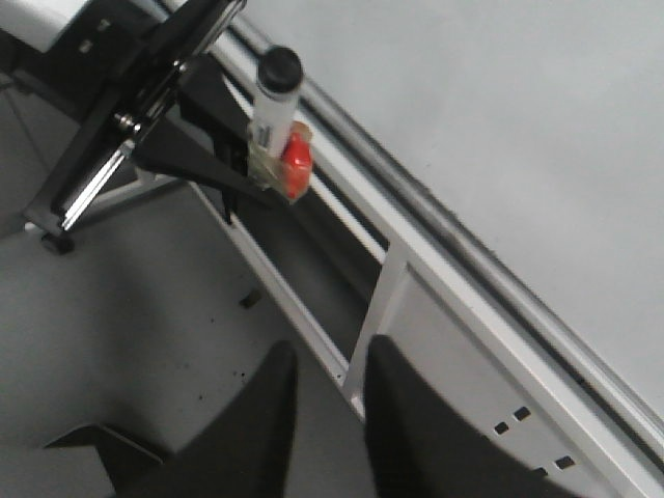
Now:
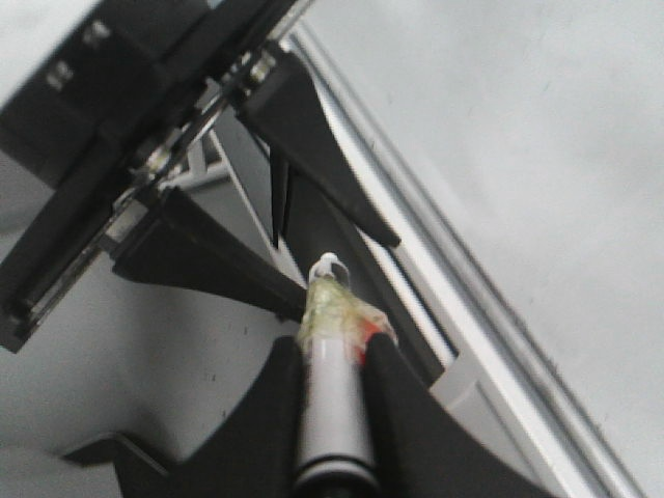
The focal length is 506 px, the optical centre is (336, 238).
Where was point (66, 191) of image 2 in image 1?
moved
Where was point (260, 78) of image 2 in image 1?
moved
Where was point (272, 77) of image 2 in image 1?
moved
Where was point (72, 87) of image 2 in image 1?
moved
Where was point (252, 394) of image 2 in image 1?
on the gripper
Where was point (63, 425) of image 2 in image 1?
[39, 428]
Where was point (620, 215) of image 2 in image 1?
[472, 59]
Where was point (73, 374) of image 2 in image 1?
[43, 378]
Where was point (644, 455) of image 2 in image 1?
[524, 261]
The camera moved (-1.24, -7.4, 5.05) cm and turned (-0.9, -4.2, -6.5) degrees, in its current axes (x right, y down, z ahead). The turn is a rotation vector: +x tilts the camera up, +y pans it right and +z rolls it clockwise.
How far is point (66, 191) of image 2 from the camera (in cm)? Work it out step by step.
In image 1: it moved, so can't triangulate
Estimated depth ≈ 14.4 cm
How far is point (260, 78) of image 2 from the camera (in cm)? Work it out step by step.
In image 1: it moved, so can't triangulate
Estimated depth ≈ 15.3 cm
